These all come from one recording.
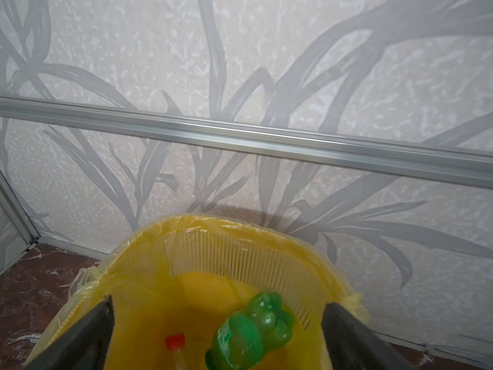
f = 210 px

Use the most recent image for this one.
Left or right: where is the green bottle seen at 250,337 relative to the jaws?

That's right.

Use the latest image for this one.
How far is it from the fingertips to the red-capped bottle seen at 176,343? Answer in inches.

roughly 13.9 inches

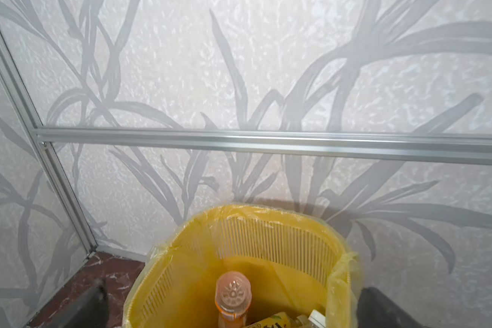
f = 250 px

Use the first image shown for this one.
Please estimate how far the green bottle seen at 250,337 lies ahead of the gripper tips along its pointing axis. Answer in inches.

4.2 inches in the pointing direction.

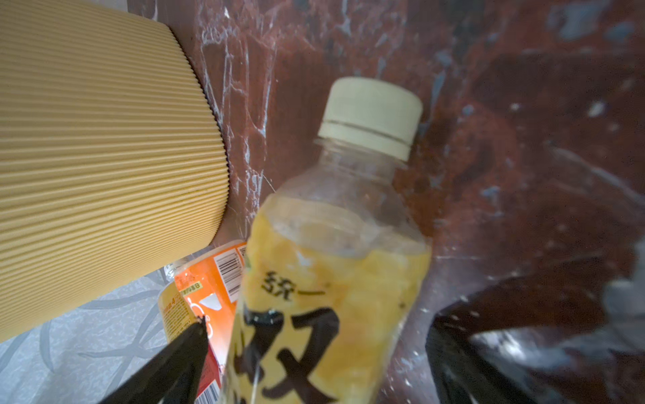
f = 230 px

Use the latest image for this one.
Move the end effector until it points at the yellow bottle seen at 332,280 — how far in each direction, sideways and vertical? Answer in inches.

Approximately 0.2 inches right and 1.7 inches up.

